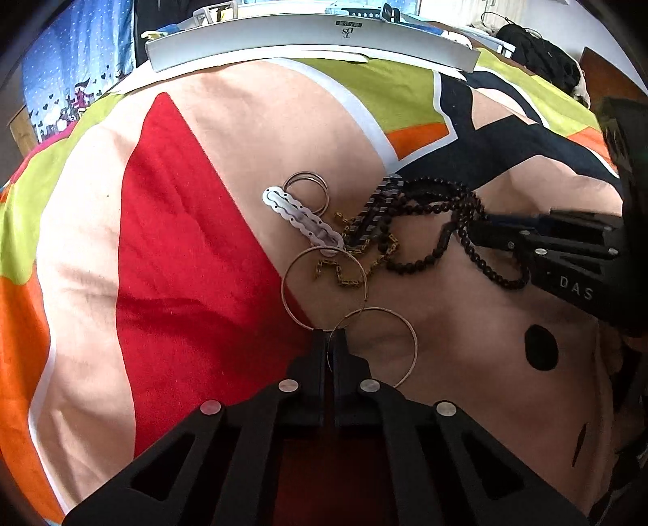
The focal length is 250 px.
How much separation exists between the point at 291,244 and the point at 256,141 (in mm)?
74

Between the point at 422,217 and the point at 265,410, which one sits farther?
the point at 422,217

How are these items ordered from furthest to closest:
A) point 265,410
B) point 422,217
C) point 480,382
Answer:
point 422,217, point 480,382, point 265,410

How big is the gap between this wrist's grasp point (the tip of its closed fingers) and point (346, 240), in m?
0.056

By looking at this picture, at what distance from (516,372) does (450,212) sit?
0.351 ft

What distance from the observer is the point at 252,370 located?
0.336 feet

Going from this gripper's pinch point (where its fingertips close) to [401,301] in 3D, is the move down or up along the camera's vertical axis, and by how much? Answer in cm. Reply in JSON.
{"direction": "up", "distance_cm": 2.0}

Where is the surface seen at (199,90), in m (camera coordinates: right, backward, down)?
(-0.095, -0.131, -0.137)

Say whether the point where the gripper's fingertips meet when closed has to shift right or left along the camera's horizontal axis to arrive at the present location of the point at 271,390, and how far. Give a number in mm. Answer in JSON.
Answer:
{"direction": "left", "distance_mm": 18}

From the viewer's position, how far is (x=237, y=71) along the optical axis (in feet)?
0.446

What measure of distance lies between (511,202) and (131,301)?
10.73 inches

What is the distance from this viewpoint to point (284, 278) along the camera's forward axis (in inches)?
5.15

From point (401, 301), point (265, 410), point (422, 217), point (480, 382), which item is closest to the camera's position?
point (265, 410)

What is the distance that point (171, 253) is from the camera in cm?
12.0

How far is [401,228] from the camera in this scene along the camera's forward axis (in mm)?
144

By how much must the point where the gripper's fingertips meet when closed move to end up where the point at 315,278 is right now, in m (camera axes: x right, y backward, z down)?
(-0.005, -0.003, -0.031)

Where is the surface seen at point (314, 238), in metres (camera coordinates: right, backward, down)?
(-0.006, -0.141, -0.019)

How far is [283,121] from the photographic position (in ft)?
0.469

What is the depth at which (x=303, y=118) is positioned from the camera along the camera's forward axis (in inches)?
5.65

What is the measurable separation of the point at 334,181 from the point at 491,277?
11.5cm

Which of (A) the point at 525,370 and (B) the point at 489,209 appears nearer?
(A) the point at 525,370

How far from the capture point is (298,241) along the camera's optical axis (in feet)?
0.462

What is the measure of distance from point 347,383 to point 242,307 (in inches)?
2.58

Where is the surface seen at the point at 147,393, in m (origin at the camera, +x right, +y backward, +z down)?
(-0.087, -0.088, 0.059)

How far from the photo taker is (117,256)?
0.357 feet

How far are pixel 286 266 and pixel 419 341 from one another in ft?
0.260
